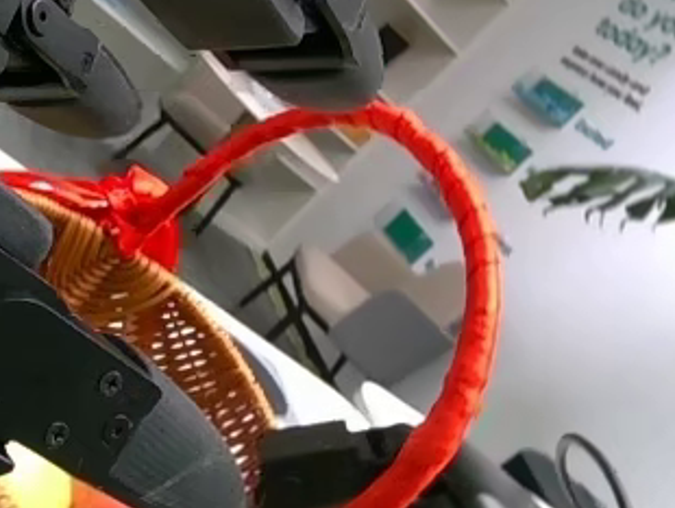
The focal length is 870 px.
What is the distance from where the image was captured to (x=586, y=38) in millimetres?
3644

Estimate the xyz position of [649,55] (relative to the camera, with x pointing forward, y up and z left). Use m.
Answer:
(3.423, 0.764, -1.180)

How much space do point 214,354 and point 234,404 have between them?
0.076 ft

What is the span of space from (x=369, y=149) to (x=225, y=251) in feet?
2.787

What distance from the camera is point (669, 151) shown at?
3197 mm

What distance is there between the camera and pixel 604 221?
3213 mm

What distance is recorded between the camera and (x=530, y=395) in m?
3.084

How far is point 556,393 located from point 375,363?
0.598 meters

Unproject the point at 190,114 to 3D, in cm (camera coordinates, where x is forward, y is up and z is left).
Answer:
(328.1, 54.0, 57.0)

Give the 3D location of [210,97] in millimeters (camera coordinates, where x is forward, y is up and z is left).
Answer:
(3259, 604, 490)

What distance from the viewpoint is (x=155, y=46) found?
12.611 ft

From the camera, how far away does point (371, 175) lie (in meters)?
4.057

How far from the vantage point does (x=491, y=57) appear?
3.925 meters

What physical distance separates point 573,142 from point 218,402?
3.245 meters

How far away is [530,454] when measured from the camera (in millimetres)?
2667

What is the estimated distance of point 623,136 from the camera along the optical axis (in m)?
3.330

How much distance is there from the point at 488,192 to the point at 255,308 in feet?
3.465

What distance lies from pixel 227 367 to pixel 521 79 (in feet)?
11.684
